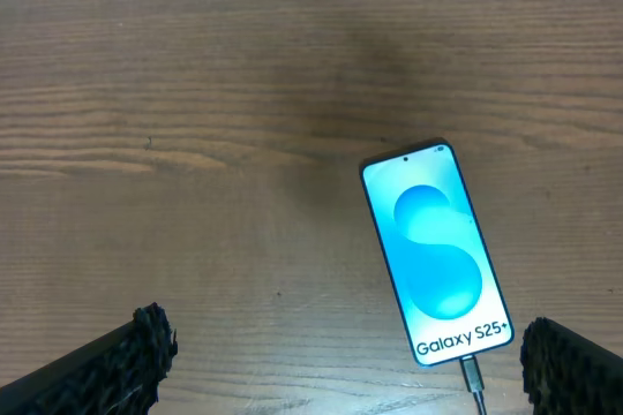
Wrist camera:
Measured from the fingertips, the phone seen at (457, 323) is 7.9 in away.
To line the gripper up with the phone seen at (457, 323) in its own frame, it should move 3.2 in right and 4.9 in down.
